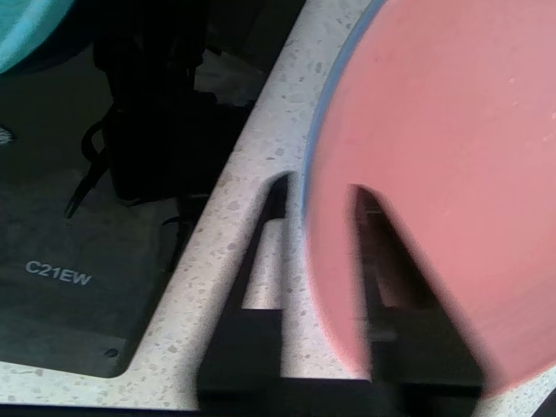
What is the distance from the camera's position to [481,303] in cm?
18.9

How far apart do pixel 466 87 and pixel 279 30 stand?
75mm

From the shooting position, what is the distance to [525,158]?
0.178 metres

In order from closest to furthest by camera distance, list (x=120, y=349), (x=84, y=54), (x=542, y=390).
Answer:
(x=84, y=54) → (x=120, y=349) → (x=542, y=390)

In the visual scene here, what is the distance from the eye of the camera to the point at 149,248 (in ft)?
0.516

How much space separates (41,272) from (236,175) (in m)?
0.080

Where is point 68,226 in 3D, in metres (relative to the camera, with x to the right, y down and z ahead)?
(-0.075, 0.006, 0.144)

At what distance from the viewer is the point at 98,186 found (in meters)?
0.143

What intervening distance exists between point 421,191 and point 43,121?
0.462 ft

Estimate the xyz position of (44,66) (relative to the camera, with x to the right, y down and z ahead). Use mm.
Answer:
(-72, -44, 125)

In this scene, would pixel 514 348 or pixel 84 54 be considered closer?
pixel 84 54

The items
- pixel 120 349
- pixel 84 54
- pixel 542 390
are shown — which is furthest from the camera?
pixel 542 390

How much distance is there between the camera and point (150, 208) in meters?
0.152

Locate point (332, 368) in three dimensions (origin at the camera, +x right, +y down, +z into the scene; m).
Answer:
(0.029, 0.084, 0.213)

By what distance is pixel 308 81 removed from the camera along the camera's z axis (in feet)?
0.499

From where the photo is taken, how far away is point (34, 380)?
0.168 metres

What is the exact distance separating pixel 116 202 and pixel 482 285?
16.5cm

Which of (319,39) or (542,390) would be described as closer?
(319,39)

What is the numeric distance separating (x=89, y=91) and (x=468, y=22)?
0.134 meters

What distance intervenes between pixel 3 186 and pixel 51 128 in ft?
0.083

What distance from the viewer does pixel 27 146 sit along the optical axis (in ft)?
0.432

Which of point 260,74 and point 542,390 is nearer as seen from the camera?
point 260,74

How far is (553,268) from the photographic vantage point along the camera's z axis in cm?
19.6
